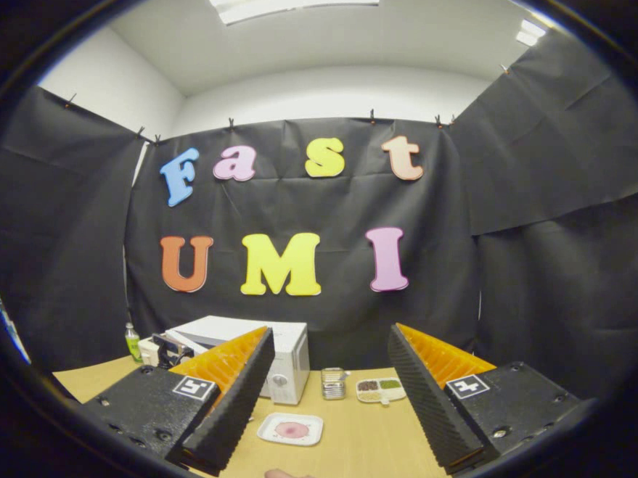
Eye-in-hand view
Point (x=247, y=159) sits 109 cm from the camera.
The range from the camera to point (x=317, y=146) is 108 cm.
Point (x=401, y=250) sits 93 cm from the camera.
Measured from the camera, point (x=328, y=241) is 99 cm away.
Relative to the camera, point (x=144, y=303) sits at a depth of 92 cm.
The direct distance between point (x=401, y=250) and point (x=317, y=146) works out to 70 cm.
